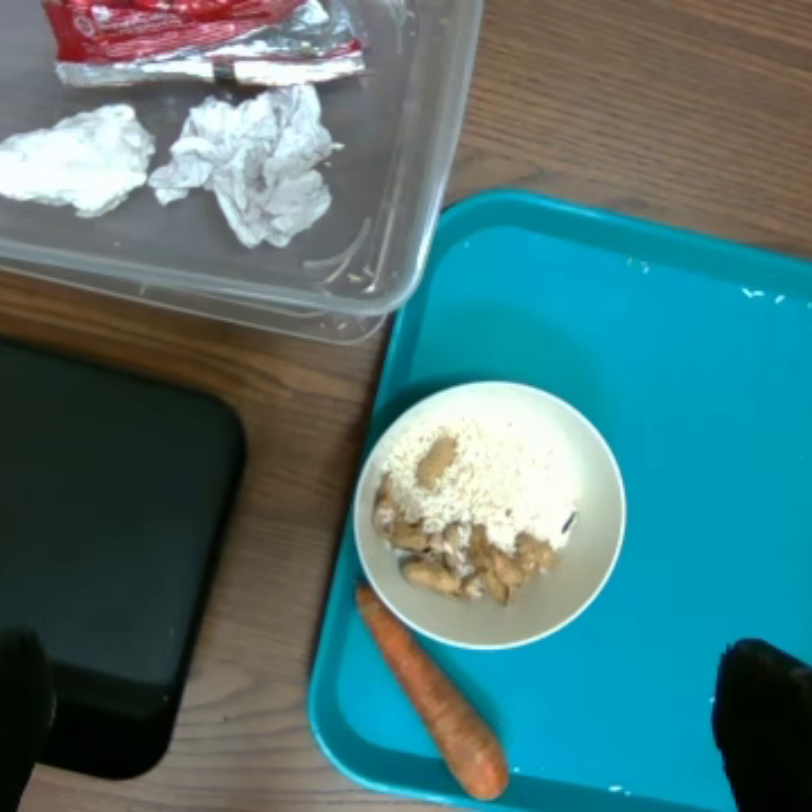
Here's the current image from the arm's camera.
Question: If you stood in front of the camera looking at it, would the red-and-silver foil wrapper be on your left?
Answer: No

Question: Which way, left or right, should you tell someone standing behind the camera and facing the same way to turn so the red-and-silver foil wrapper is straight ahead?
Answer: Left

